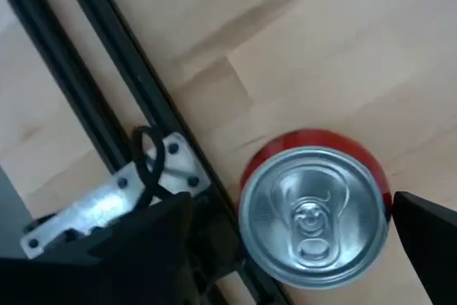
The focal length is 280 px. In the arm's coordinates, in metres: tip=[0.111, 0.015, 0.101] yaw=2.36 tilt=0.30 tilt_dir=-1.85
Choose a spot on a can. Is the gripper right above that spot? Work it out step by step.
Can: at (316, 200)
Spot straight below the gripper: (288, 203)
Offset right in the image ~ 0.010 m
Offset up in the image ~ 0.003 m
Image right, in the arm's axes = (cos(yaw), sin(yaw)) = (cos(2.36), sin(2.36)) = (-0.710, 0.704)
Image up, in the arm's axes = (-sin(yaw), cos(yaw)) = (-0.704, -0.710)
Move = offset right * image right + offset up * image up = 0.010 * (-0.710, 0.704) + 0.003 * (-0.704, -0.710) = (-0.009, 0.005) m
Target = tip + move = (0.111, 0.015) + (-0.009, 0.005) = (0.102, 0.020) m
Distance to move = sqrt((-0.009)**2 + 0.005**2) = 0.010 m
Lined up (within 0.02 m)? 0.010 < 0.02, so yes
